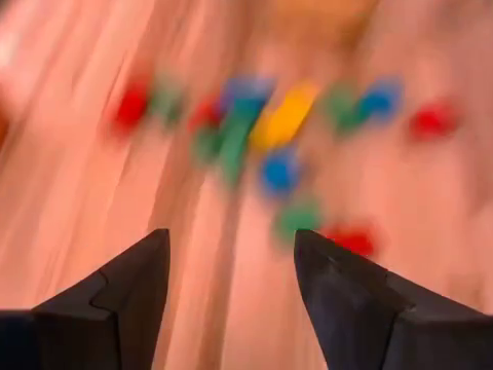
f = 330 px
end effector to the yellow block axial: 0.255 m
